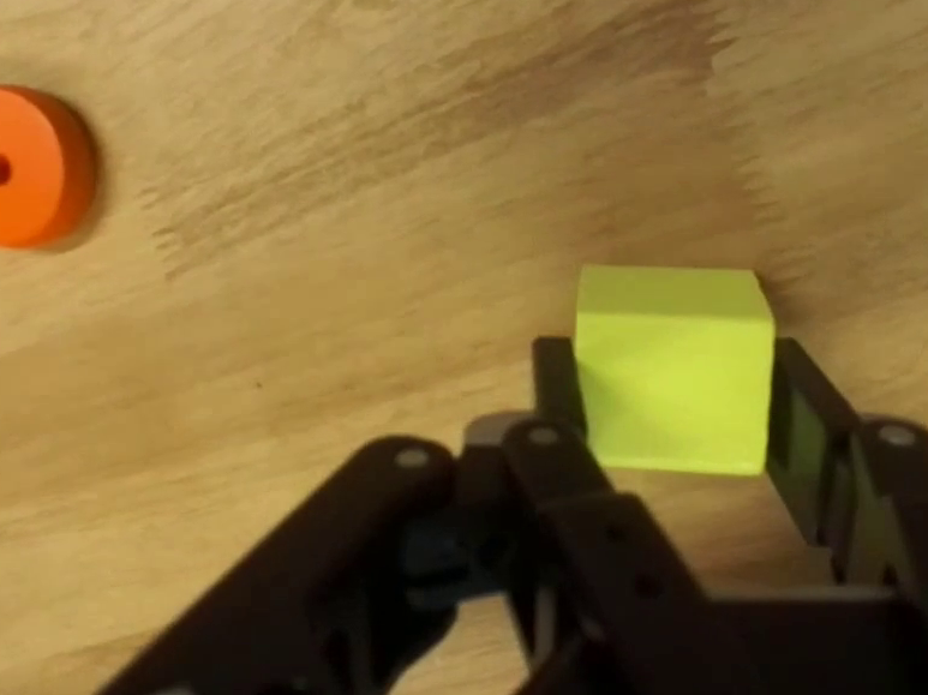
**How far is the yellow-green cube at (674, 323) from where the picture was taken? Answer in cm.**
Roughly 15.4 centimeters from the viewpoint.

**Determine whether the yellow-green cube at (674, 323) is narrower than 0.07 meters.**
Yes

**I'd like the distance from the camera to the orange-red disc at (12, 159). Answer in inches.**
It's about 7.8 inches away.

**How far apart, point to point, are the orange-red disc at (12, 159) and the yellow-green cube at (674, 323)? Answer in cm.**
About 15.1 centimeters apart.

